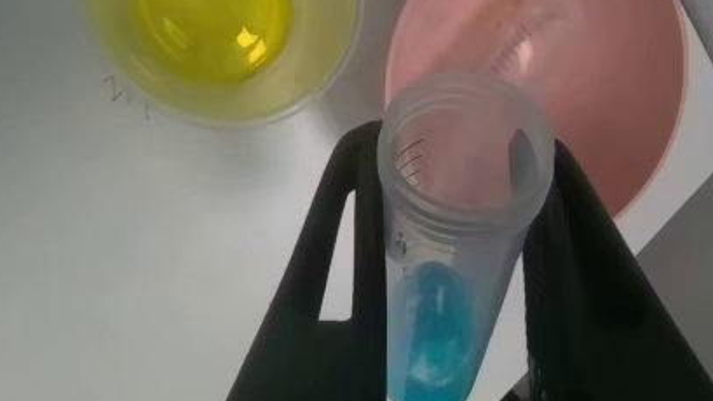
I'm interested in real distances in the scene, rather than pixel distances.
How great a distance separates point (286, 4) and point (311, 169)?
81mm

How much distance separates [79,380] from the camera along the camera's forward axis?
288mm

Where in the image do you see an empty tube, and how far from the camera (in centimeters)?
(520, 16), 28.3 centimeters

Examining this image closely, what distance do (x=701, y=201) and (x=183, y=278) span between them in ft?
1.202

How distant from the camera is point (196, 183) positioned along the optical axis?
278 mm

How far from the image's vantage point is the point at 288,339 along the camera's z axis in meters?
0.079

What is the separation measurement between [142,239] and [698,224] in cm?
38.1

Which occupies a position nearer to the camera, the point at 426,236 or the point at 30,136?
the point at 426,236

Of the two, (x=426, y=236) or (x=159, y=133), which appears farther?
(x=159, y=133)

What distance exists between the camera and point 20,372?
27.9 cm

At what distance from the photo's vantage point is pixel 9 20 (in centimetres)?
24.0

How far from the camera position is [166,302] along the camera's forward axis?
289mm

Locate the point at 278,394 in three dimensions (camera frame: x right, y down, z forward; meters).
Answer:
(-0.009, 0.024, 0.072)

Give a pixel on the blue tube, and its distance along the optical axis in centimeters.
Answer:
(448,227), 10.2 centimeters

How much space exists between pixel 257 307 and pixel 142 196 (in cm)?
8.1

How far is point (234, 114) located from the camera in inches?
10.72

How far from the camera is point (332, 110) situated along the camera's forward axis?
0.938 ft

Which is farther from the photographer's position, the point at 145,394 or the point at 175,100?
the point at 145,394

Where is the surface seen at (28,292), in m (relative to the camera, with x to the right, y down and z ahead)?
(-0.148, 0.041, 0.271)
